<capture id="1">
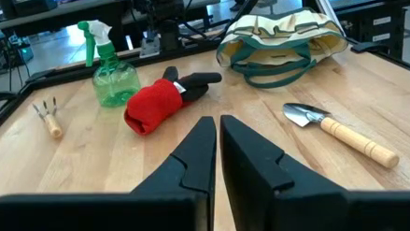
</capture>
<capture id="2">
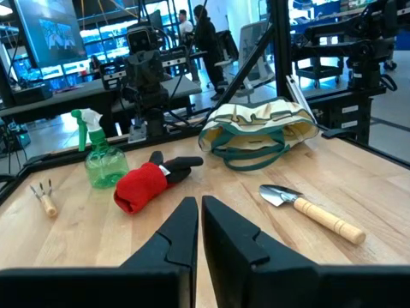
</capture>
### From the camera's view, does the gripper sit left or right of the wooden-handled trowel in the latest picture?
left

